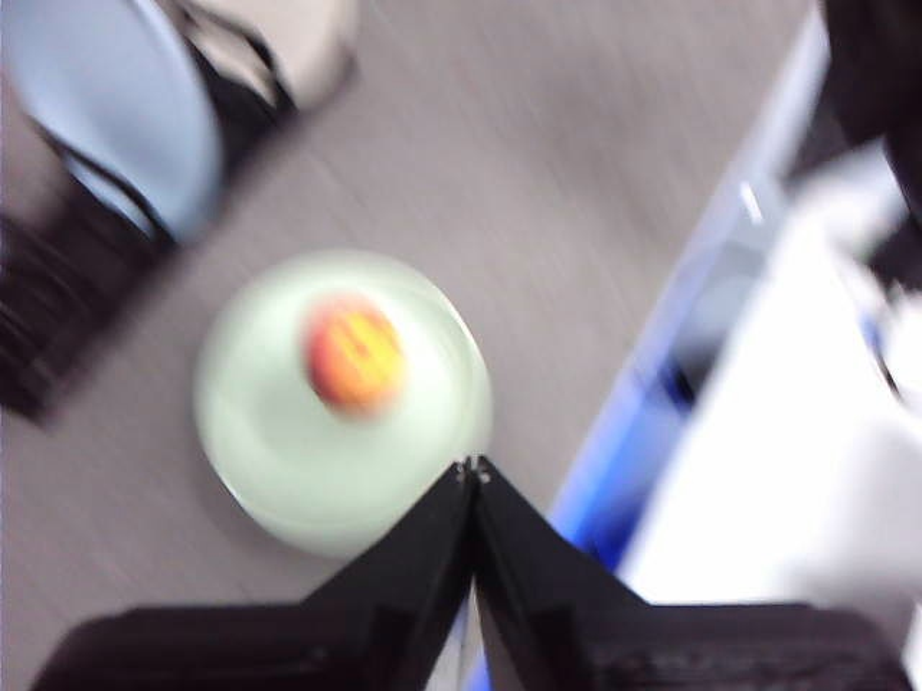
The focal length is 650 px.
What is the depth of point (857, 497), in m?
0.453
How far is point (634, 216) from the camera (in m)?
0.554
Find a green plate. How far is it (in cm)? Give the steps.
Location: (324, 478)
Endpoints: (225, 483), (449, 302)
Size in pixels = √((449 - 225)² + (483 - 302)²) = 288 px
True size ≈ 20.6 cm
Depth = focal length · true size / size in pixels = 650 · 20.6 / 288 = 46.5 cm
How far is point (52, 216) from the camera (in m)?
0.555
